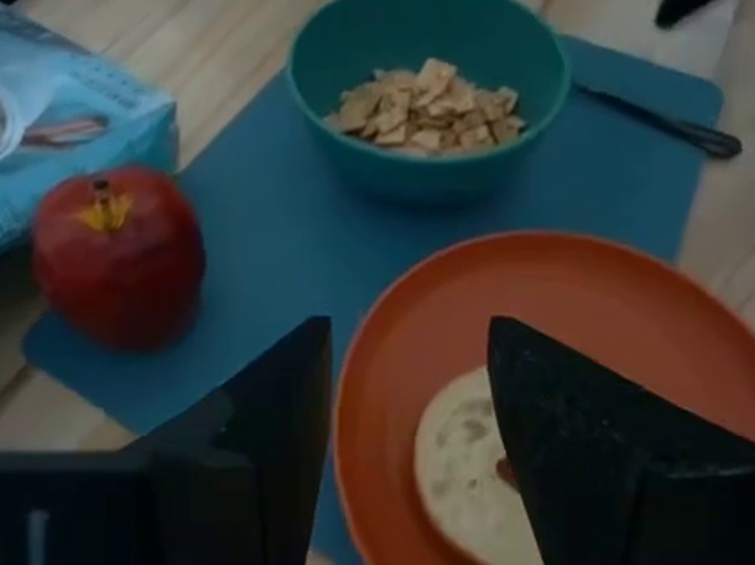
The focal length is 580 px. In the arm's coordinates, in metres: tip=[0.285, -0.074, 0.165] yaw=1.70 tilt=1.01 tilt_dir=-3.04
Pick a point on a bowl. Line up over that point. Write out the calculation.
Bowl: pixel (395, 24)
Where the gripper would land: (372, 534)
Error right in the picture ≈ 0.013 m
Error up in the picture ≈ 0.285 m
Picture right, in the arm's axes = (cos(yaw), sin(yaw)) = (cos(1.70), sin(1.70)) = (-0.129, 0.992)
Picture up, in the arm's axes = (-sin(yaw), cos(yaw)) = (-0.992, -0.129)
Move = error right · picture right + error up · picture up = 0.013 · (-0.129, 0.992) + 0.285 · (-0.992, -0.129) = (-0.284, -0.024) m
Target = tip + move = (0.285, -0.074) + (-0.284, -0.024) = (0.001, -0.098) m
Distance to move = √((-0.284)² + (-0.024)²) = 0.285 m
Lined up before the move (within 0.02 m)? 0.285 ≥ 0.02, so no
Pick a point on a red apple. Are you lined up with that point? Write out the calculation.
Red apple: pixel (117, 253)
Where the gripper would land: (372, 534)
Error right in the picture ≈ -0.103 m
Error up in the picture ≈ 0.085 m
Picture right, in the arm's axes = (cos(yaw), sin(yaw)) = (cos(1.70), sin(1.70)) = (-0.129, 0.992)
Picture up, in the arm's axes = (-sin(yaw), cos(yaw)) = (-0.992, -0.129)
Move = error right · picture right + error up · picture up = -0.103 · (-0.129, 0.992) + 0.085 · (-0.992, -0.129) = (-0.071, -0.113) m
Target = tip + move = (0.285, -0.074) + (-0.071, -0.113) = (0.214, -0.187) m
Distance to move = √((-0.071)² + (-0.113)²) = 0.133 m
Lined up (within 0.02 m)? 0.133 ≥ 0.02, so no
